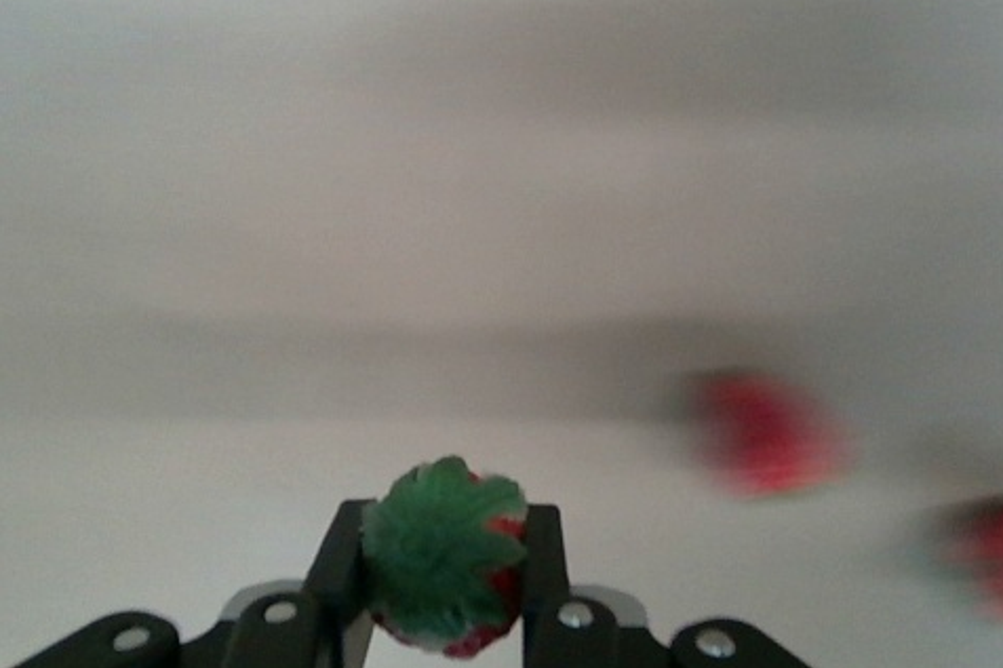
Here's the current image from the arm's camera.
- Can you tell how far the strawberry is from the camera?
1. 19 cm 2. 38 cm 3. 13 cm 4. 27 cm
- 3. 13 cm
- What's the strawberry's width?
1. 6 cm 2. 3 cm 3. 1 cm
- 2. 3 cm
